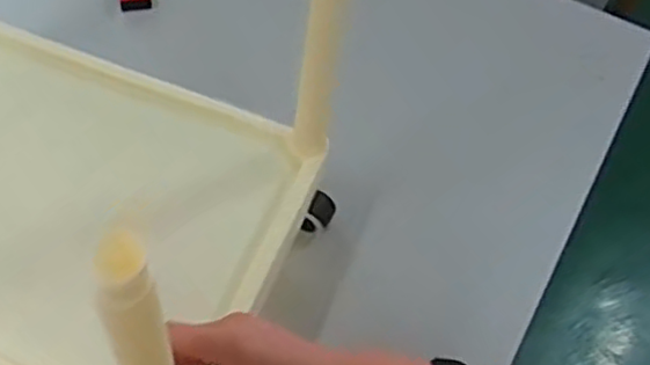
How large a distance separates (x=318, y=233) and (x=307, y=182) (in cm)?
12.3

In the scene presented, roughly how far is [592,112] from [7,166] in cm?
74.5

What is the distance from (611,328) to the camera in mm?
1698

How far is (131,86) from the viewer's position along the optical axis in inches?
28.67

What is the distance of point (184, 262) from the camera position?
75.5 cm

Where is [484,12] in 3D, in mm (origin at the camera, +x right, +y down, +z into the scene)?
(210, -228, 1068)

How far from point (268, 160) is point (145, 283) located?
1.466 feet

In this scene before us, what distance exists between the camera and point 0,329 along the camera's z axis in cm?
56.6

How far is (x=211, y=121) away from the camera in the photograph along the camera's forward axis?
73.9 cm

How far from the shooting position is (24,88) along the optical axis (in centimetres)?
71.5

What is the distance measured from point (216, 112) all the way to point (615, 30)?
0.574 metres

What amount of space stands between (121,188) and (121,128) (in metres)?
0.060

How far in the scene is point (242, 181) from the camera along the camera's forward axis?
0.756 m

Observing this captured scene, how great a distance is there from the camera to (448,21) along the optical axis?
3.571 ft

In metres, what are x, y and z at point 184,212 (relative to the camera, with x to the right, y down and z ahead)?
(-0.147, 0.032, 0.752)

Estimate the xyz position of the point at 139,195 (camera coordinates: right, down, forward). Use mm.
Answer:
(-191, 13, 738)

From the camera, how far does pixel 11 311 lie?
579 mm
